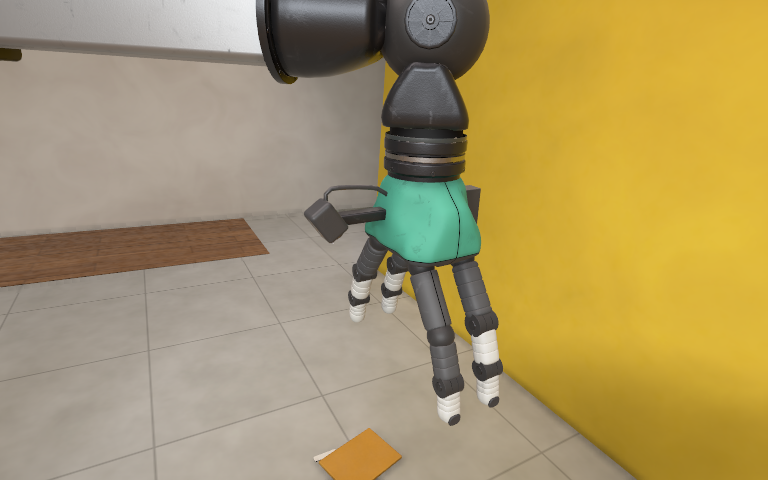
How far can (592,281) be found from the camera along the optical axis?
146.9cm

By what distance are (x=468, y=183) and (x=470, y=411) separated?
1.010m

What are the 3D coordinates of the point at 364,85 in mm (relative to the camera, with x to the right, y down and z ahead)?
(-186, -1476, 3959)

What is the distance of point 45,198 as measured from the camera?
3041mm

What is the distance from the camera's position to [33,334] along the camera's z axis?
6.323 feet

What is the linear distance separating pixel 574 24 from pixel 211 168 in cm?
299.7

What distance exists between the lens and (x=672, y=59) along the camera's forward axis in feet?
3.860

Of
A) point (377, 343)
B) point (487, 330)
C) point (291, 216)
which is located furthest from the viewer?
point (291, 216)

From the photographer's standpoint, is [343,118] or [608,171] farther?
[343,118]

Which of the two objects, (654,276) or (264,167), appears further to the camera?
(264,167)

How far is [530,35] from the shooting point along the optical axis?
5.193 feet

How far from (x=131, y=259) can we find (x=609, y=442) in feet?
9.382

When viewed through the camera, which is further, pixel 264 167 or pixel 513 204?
pixel 264 167

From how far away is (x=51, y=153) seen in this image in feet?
9.752

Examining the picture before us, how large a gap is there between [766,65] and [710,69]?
0.388 feet

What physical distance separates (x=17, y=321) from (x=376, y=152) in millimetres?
3102

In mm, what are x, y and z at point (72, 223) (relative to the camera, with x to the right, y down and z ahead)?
(-2385, -126, 3173)

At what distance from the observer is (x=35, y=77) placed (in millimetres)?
2798

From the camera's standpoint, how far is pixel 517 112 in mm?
1677

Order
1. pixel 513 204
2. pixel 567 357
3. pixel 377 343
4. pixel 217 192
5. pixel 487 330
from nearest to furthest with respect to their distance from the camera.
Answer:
pixel 487 330, pixel 567 357, pixel 513 204, pixel 377 343, pixel 217 192

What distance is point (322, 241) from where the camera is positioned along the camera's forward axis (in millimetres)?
3350

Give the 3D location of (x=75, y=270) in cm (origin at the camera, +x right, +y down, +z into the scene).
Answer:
(-190.1, 18.8, 255.3)

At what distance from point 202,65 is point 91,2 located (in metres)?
3.448
